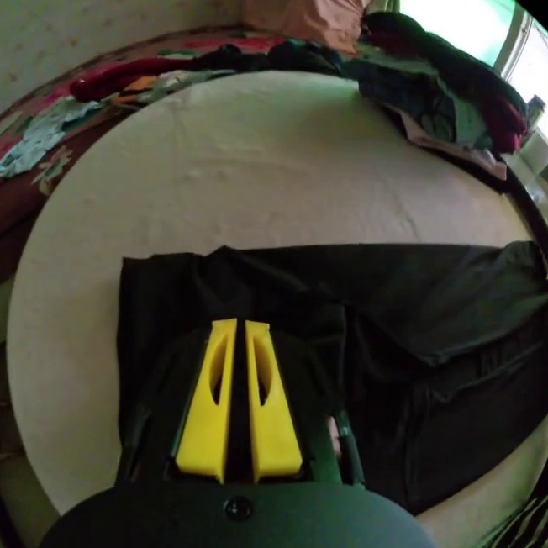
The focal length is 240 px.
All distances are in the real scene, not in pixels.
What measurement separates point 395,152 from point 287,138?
0.200 m

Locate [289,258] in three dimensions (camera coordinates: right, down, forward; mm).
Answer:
(16, -17, 249)

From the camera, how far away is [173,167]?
0.302 m

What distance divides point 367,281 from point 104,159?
1.428ft

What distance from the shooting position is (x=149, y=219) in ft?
0.845

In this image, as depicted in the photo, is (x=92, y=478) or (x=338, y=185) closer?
(x=92, y=478)

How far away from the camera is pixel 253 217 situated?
0.887 ft

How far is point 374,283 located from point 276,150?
0.232m

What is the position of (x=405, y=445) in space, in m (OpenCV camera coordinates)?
(0.137, 0.156, 0.171)

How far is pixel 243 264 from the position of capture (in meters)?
0.236

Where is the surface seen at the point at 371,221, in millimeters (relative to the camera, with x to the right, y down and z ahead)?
(123, -70, 290)

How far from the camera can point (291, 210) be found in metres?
0.281

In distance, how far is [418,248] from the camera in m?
0.283

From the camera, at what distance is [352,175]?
32.9 cm

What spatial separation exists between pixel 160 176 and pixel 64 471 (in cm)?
38.3

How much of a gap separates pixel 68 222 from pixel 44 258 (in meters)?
0.061

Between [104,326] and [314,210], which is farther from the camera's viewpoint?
[314,210]

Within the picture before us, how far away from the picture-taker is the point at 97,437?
145mm

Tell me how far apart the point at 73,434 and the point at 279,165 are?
16.04 inches

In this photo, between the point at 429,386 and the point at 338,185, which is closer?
the point at 429,386

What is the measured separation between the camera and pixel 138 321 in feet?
0.629
